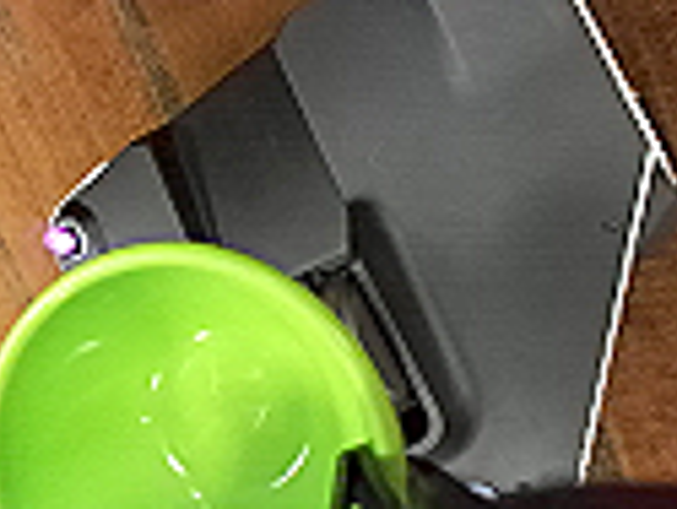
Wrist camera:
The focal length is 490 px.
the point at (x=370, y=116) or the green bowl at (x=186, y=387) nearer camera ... The green bowl at (x=186, y=387).
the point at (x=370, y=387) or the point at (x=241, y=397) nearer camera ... The point at (x=370, y=387).
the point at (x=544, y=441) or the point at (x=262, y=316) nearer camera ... The point at (x=262, y=316).
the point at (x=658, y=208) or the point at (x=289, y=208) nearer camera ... The point at (x=658, y=208).
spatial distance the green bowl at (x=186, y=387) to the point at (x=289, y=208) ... 35.5 centimeters.
